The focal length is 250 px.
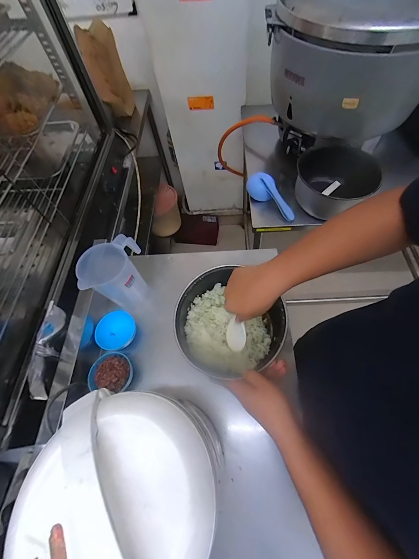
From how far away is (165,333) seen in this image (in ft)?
2.386

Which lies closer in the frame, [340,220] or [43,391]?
[340,220]

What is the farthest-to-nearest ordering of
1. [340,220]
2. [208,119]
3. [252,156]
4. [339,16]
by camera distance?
[208,119], [252,156], [339,16], [340,220]

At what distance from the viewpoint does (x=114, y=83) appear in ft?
3.267

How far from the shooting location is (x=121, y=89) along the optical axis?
1.053 meters

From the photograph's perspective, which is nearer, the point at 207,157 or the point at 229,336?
the point at 229,336

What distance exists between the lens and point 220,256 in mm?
722

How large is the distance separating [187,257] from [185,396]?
36.2 cm

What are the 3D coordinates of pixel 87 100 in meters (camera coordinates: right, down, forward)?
(-0.367, -0.549, 0.755)

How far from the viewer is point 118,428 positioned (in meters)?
0.355

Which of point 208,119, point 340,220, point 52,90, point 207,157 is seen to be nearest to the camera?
point 340,220

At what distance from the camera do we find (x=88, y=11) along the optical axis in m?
0.979

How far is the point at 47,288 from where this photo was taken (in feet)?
1.989

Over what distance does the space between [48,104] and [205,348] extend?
2.418 ft

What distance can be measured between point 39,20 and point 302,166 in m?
0.777

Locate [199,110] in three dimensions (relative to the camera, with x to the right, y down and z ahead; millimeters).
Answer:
(-43, -807, 1140)

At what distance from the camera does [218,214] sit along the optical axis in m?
1.775

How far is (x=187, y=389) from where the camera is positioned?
58.5 centimetres

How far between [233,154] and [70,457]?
133.0cm

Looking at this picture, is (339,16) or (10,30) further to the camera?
(10,30)

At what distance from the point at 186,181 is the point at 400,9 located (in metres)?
1.173

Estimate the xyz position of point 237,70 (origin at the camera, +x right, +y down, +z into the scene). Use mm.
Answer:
(117, -861, 959)

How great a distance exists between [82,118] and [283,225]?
0.739 m
